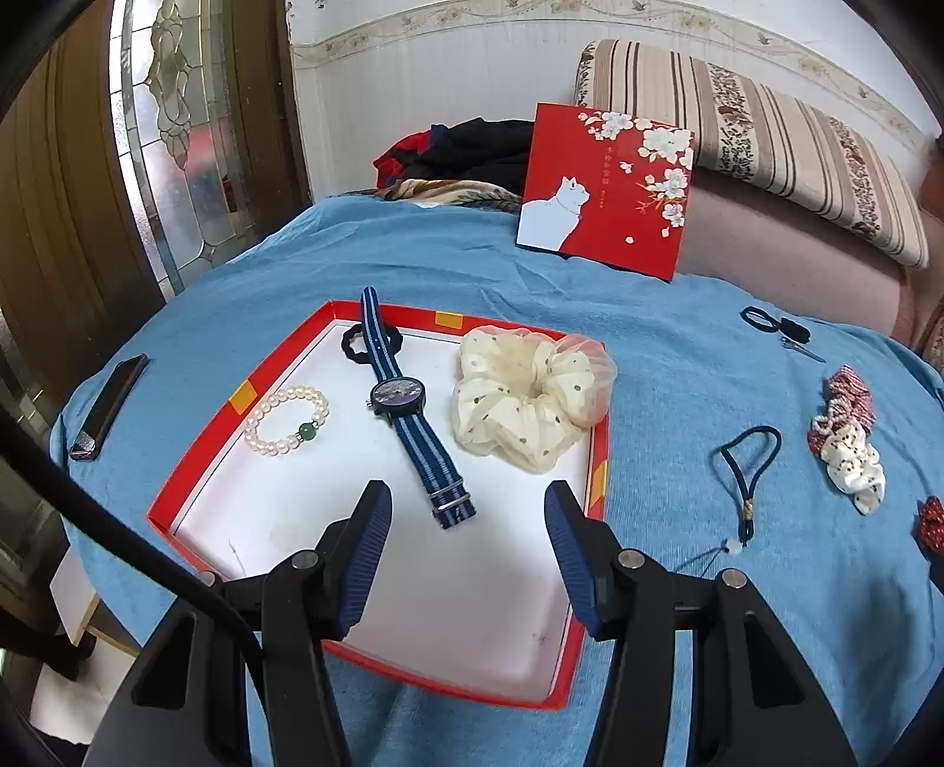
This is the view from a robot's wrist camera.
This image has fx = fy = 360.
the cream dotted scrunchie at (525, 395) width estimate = 10.2 cm
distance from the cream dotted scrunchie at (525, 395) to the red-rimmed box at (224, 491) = 22.2 cm
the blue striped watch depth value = 24.1 cm
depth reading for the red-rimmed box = 20.6 cm
